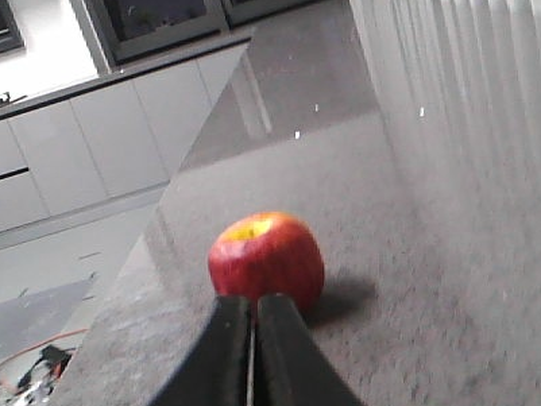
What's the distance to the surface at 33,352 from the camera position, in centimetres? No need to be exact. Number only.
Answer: 263
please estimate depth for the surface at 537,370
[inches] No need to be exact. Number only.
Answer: 12
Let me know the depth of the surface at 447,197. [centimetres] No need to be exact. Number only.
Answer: 54
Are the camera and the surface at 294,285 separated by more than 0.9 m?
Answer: No.
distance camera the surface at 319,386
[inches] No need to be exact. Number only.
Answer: 4
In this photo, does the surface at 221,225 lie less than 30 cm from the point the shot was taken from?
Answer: No.
